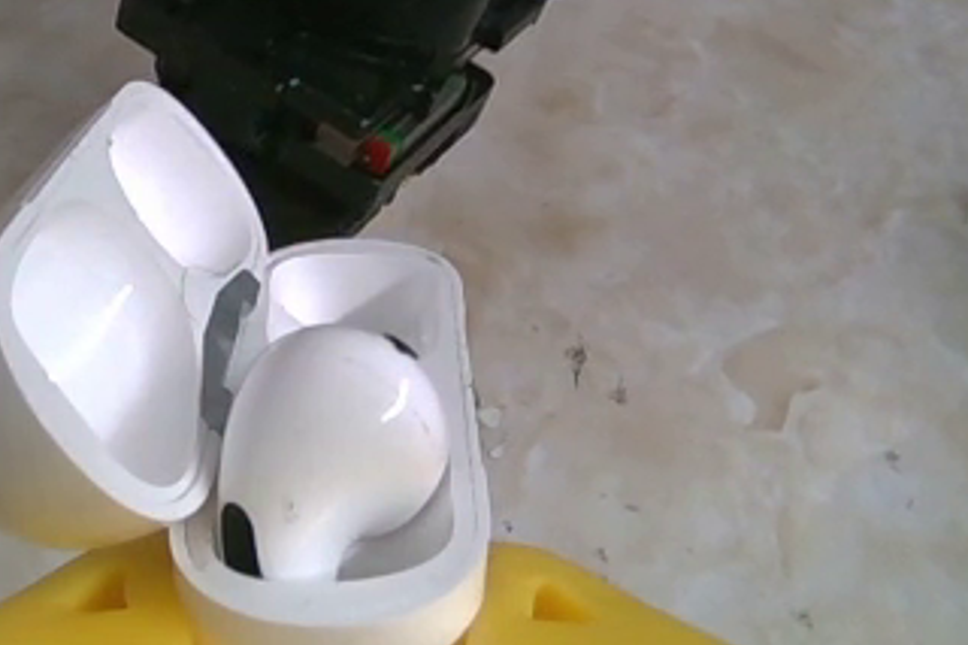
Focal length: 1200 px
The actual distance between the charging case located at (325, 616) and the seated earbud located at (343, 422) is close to 1.2 centimeters.
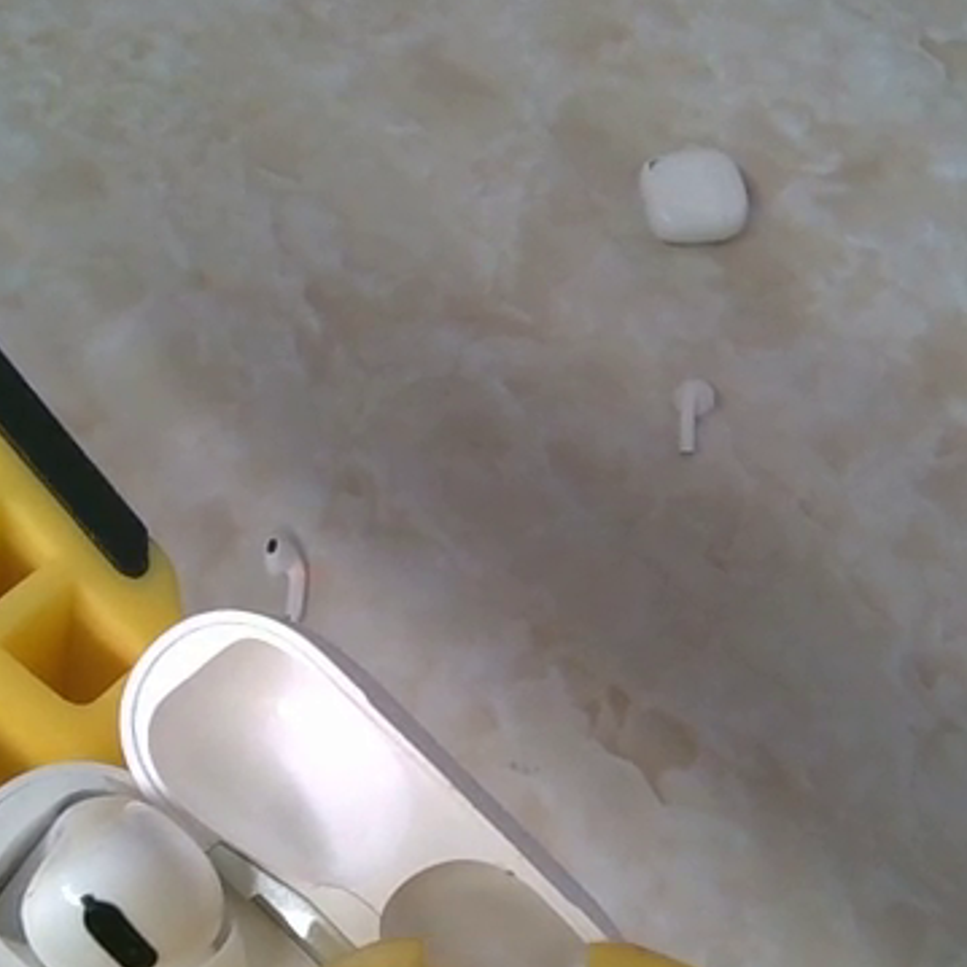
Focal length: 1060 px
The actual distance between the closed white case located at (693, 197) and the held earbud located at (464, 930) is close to 43.1 centimeters.
